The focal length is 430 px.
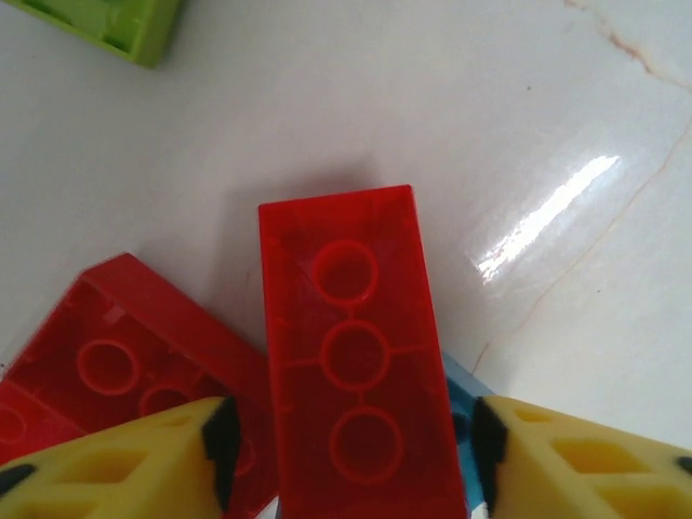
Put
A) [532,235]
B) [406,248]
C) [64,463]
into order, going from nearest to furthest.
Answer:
[64,463] → [406,248] → [532,235]

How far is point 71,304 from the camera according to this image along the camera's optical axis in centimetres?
9.1

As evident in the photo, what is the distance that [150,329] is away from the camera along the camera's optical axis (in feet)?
0.294

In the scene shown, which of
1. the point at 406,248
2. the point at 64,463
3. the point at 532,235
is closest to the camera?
the point at 64,463

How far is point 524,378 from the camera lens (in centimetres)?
11.7

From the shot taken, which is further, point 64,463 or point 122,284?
point 122,284

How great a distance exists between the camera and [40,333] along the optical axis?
91 mm

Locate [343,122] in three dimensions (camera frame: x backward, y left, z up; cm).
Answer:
(-10.1, 0.1, 3.2)

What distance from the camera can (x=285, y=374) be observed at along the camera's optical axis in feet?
0.277

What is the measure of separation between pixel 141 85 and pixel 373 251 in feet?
0.221

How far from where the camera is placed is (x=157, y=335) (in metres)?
0.093

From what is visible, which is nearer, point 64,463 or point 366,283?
point 64,463

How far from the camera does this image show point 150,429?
75 millimetres

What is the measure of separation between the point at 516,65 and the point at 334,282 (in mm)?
66

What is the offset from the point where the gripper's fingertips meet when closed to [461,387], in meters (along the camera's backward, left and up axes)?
(-0.004, -0.025, 0.005)

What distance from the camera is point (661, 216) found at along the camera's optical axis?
10.7 cm

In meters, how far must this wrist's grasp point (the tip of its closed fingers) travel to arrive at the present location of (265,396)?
0.020

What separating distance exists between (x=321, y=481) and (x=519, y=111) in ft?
0.303

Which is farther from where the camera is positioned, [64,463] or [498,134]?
[498,134]

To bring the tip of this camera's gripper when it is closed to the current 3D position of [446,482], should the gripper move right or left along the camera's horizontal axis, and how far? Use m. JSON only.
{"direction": "right", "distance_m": 0.017}

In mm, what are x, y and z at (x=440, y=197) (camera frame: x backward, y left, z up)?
(-105, -23, 15)

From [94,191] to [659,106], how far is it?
0.454 feet

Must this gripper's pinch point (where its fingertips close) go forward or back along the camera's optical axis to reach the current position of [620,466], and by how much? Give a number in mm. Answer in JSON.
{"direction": "back", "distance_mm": 27}

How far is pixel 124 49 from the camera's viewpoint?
0.295 feet

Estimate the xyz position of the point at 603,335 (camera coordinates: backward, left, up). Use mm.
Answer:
(-114, -70, -21)

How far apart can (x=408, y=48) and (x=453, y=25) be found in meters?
0.011

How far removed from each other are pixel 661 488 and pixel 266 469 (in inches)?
2.89
